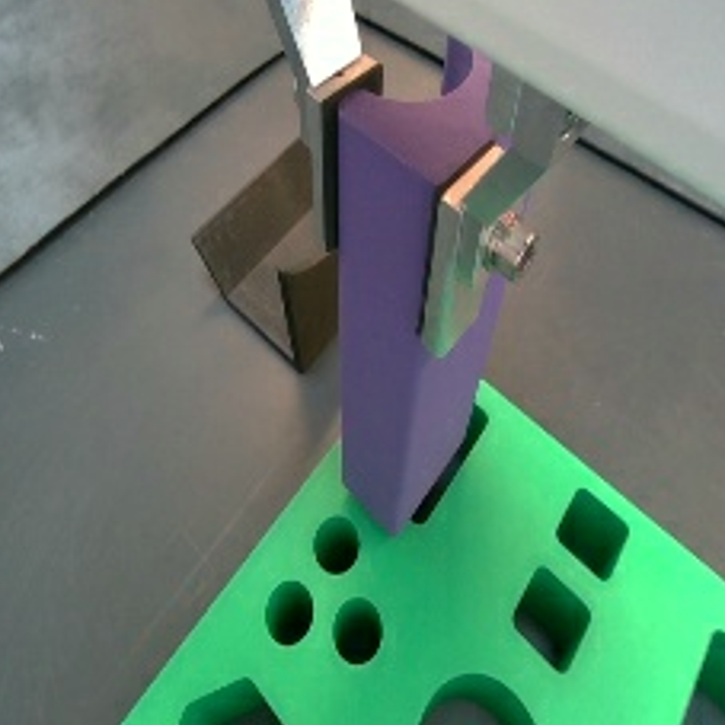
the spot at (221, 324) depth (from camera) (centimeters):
36.6
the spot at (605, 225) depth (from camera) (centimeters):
39.7
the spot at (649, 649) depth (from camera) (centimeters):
21.3
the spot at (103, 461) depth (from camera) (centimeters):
31.9
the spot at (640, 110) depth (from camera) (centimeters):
6.7
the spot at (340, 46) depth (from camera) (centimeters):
12.6
